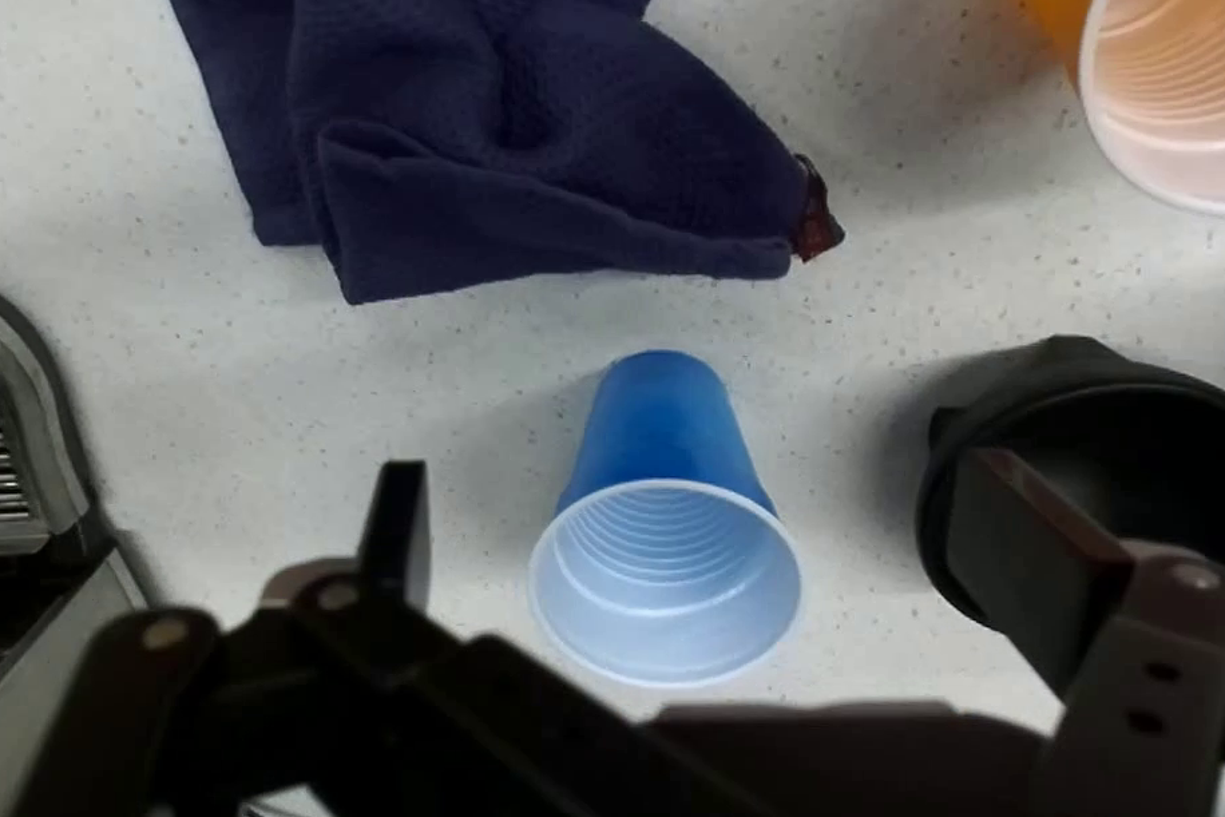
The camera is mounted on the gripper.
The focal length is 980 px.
Operator: Rotate the picture so its left edge becomes the top. Is the orange cup at [1190, 6] now above or below the blue cup at [662, 567]?
Options: below | above
Robot: below
Operator: To keep the blue cup at [662, 567] from colliding with the orange cup at [1190, 6], which sideways direction in the image should it not be moved, left or right?
Options: right | left
Robot: right
Operator: Turn the image upside down: which of the blue cup at [662, 567] or the orange cup at [1190, 6] would now appear higher?
Options: the blue cup | the orange cup
Robot: the blue cup
